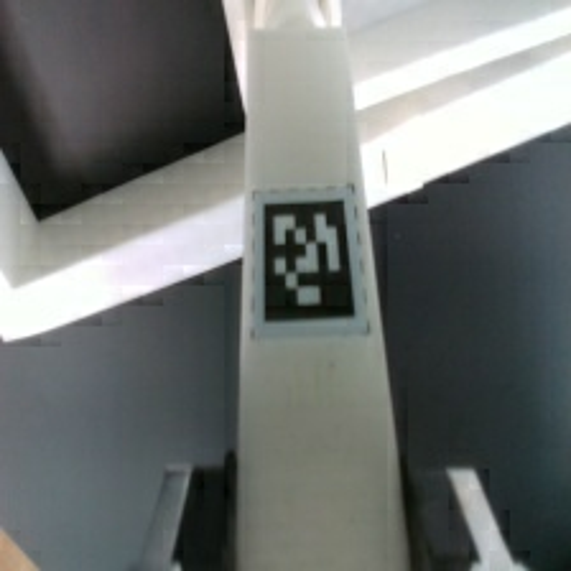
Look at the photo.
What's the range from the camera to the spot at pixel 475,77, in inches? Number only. 6.5
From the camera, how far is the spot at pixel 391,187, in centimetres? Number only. 18.3
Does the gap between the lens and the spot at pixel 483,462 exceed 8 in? Yes.
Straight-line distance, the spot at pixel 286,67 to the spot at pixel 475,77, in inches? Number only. 3.9
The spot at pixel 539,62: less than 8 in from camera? Yes.
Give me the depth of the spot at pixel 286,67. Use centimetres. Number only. 10.1
